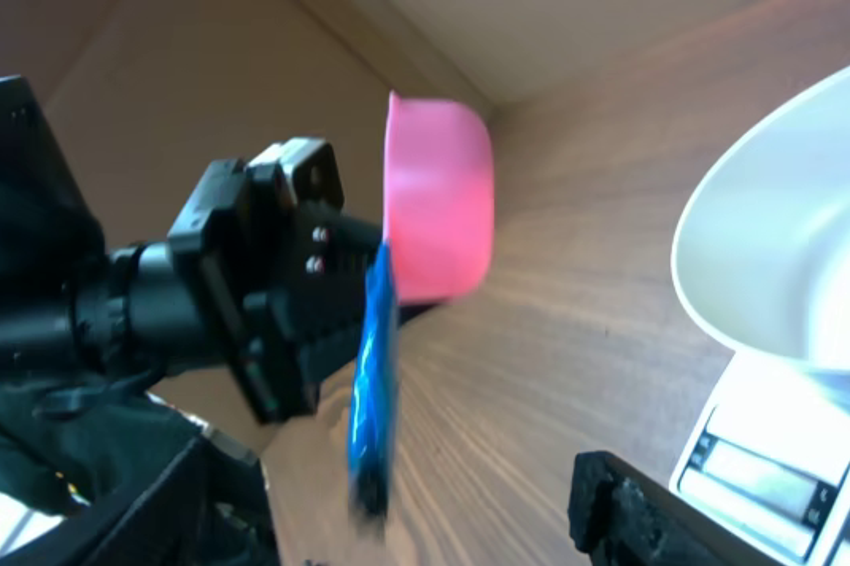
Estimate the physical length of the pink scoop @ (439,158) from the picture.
~6.8 cm
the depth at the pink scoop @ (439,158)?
~16.3 cm
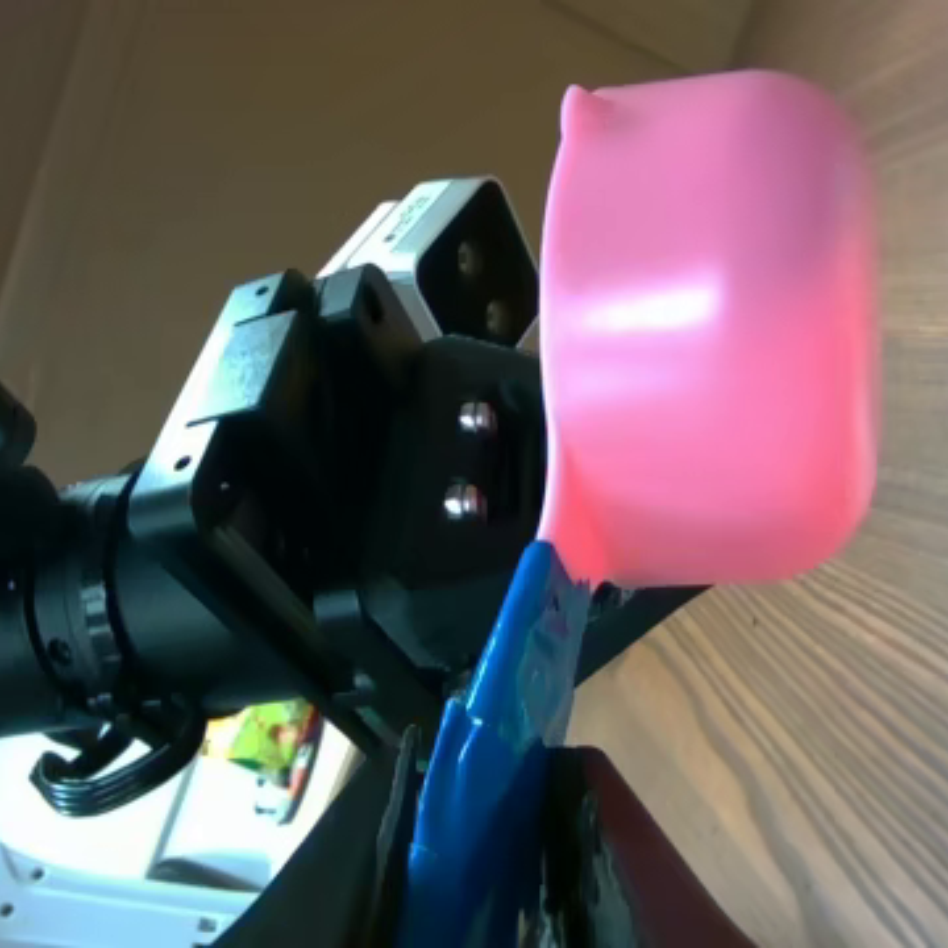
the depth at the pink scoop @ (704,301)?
~9.6 cm
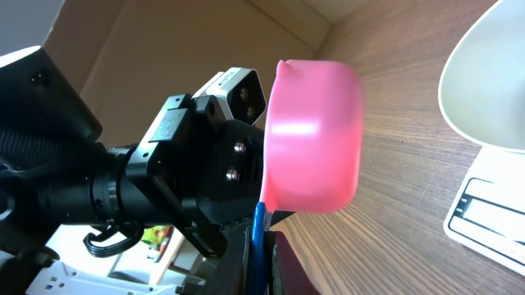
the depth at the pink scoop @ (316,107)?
~10.1 cm
